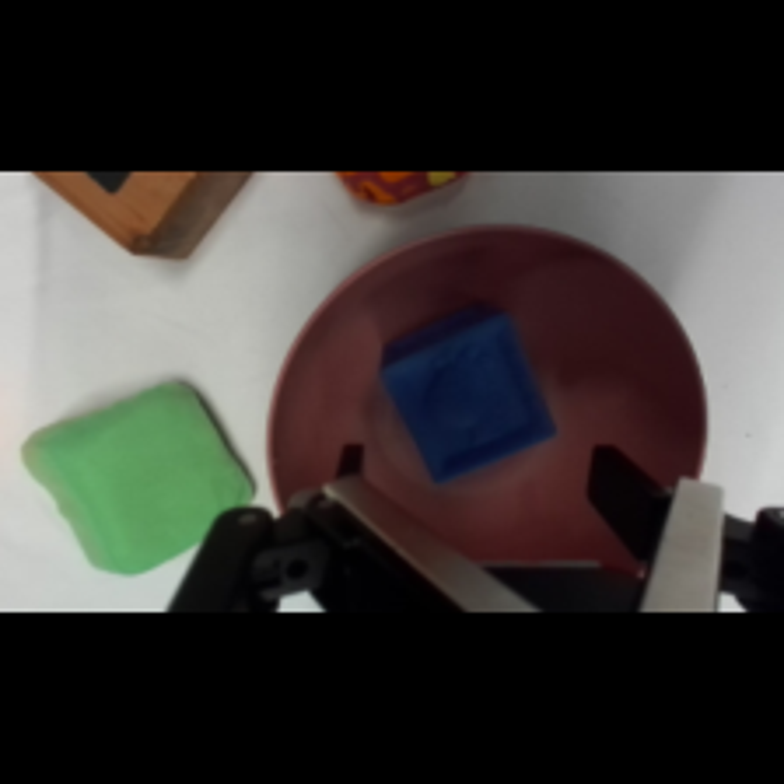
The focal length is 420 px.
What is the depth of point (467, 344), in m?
0.16
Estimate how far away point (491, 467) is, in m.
0.23
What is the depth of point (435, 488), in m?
0.24
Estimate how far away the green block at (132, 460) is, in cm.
19.8
